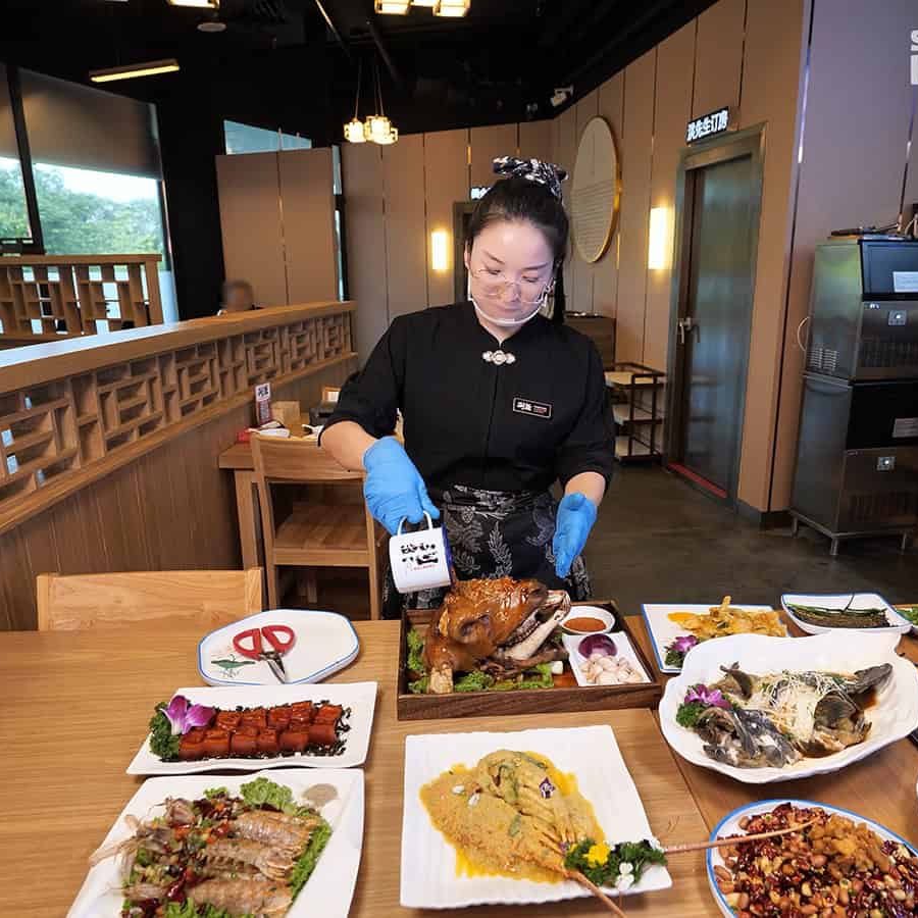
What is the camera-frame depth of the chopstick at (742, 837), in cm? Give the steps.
Edges: (662, 852), (819, 820)
Physical size parallel to the image plane ≈ 20.1 cm
Size in the image = √((819 − 662)² + (852 − 820)²) = 160 px
Focal length ≈ 680 px
Depth = focal length × physical size ÷ size in the image = 680 × 20.1 ÷ 160 = 85.4 cm
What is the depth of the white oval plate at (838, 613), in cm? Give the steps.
Edges: (789, 618), (906, 618)
Physical size parallel to the image plane ≈ 26.2 cm
Size in the image = 906 − 789 = 117 px
Depth = focal length × physical size ÷ size in the image = 680 × 26.2 ÷ 117 = 152.3 cm
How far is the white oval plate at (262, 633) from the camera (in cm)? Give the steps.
Edges: (197, 649), (359, 644)
Physical size parallel to the image plane ≈ 31.9 cm
Size in the image = √((359 − 197)² + (649 − 644)²) = 162 px
Depth = focal length × physical size ÷ size in the image = 680 × 31.9 ÷ 162 = 133.9 cm
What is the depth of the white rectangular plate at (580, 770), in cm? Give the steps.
Edges: (398, 894), (671, 880)
Physical size parallel to the image plane ≈ 37.5 cm
Size in the image = √((671 − 398)² + (894 − 880)²) = 273 px
Depth = focal length × physical size ÷ size in the image = 680 × 37.5 ÷ 273 = 93.4 cm
